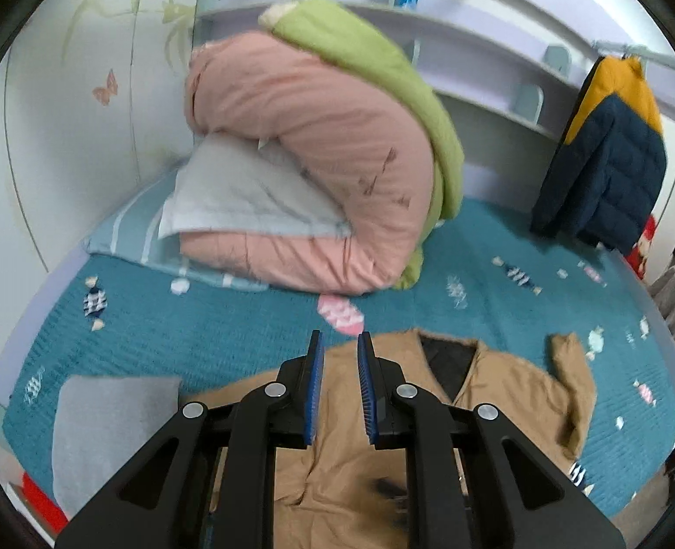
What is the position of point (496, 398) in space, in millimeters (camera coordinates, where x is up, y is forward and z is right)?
(-201, 348, 257)

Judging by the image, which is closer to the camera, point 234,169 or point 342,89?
point 342,89

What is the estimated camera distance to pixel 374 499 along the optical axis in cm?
22.7

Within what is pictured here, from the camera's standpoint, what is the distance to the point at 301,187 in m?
0.442

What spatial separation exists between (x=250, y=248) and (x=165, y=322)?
209 millimetres

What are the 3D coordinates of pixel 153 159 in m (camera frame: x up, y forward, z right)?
(0.359, 0.638, -0.577)

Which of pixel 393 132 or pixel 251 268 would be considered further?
pixel 251 268

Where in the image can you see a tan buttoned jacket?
[505, 396]

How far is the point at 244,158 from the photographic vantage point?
42.4 cm

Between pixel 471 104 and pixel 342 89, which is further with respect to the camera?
pixel 471 104

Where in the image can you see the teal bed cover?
(209, 322)

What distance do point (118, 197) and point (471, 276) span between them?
96.0 centimetres

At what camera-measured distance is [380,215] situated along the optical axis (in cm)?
41.7

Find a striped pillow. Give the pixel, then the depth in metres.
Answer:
[134,235], 0.478 metres

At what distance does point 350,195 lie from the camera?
0.416m

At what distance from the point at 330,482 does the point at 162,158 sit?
945 millimetres

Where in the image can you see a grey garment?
(108, 427)

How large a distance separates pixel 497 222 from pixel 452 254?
367mm

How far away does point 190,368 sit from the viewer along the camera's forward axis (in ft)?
1.173

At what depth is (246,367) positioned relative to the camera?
1.245 feet

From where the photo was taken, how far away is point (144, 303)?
0.427 m
